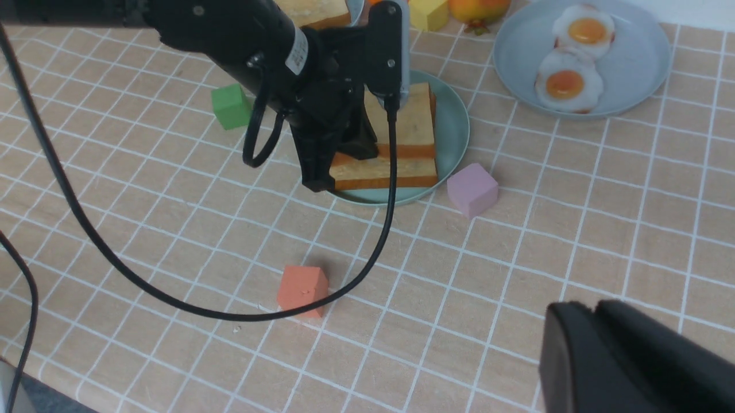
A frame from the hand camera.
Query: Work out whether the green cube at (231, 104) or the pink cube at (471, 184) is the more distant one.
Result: the green cube
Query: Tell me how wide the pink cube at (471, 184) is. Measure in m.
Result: 0.045 metres
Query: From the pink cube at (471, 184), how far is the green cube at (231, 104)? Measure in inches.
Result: 11.5 inches
